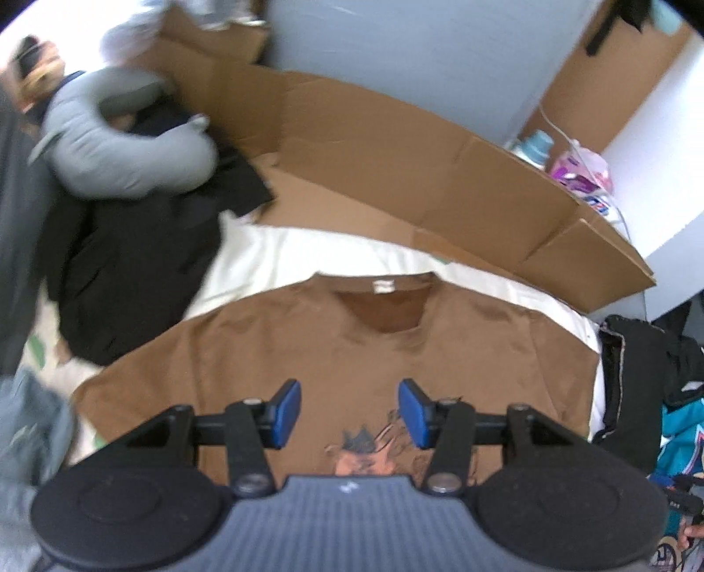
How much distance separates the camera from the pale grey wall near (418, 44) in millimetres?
337mm
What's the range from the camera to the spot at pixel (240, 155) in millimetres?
507mm
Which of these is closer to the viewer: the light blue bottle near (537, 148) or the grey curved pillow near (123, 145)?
the grey curved pillow
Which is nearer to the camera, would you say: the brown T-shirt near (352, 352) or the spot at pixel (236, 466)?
the spot at pixel (236, 466)
